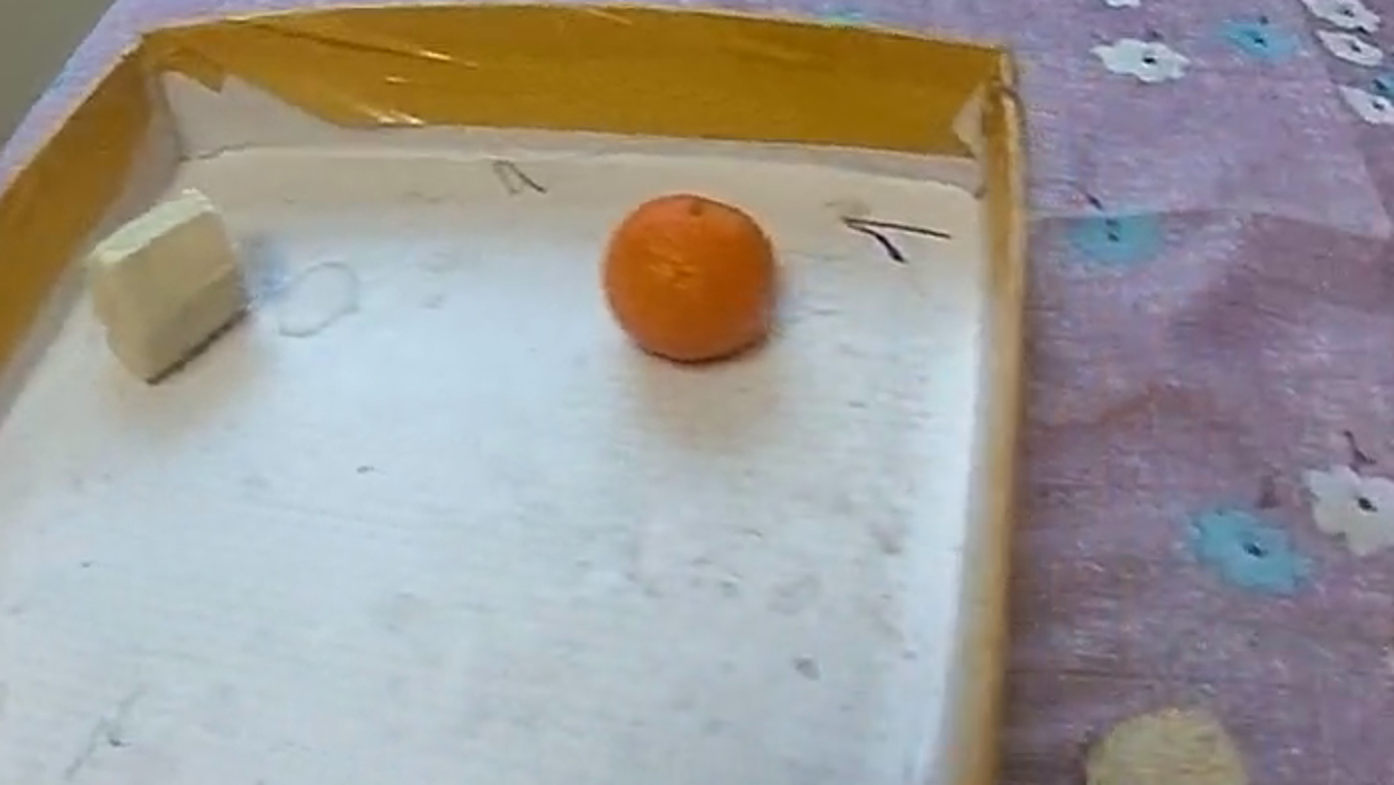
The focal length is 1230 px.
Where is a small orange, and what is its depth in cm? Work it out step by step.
Position in the image: (686, 264)
Edge pixels: (604, 278), (775, 278)
Apparent size = 775 - 604 = 171 px
Real size ~ 3.5 cm
Distance from the camera = focal length * real size / apparent size = 1230 * 3.5 / 171 = 25.2 cm
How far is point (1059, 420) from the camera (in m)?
0.24
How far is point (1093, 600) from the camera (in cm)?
22.1
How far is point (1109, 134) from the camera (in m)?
0.30
